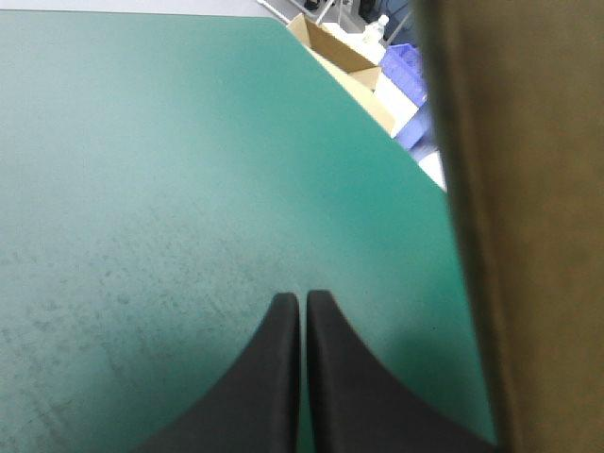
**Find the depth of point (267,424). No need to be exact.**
6cm.

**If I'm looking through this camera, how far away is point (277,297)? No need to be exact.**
11cm.

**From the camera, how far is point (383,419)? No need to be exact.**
6cm.

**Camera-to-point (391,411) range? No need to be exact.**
7cm.

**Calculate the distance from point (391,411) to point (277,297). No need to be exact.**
5cm.

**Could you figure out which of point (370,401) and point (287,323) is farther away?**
Point (287,323).

